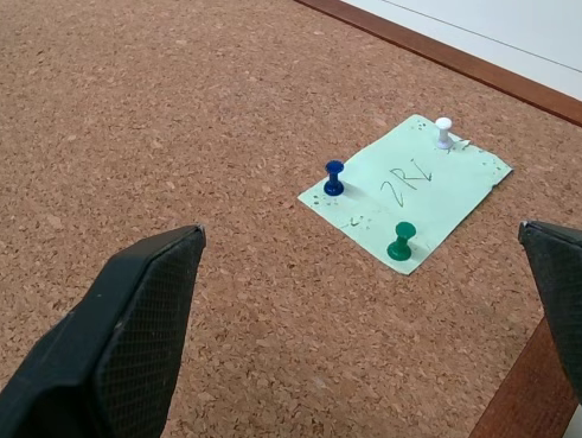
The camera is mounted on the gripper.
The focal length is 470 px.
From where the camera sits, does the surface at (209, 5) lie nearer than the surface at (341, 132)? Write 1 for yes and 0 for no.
0
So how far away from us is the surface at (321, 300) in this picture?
145 mm.
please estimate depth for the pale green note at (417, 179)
180 mm.
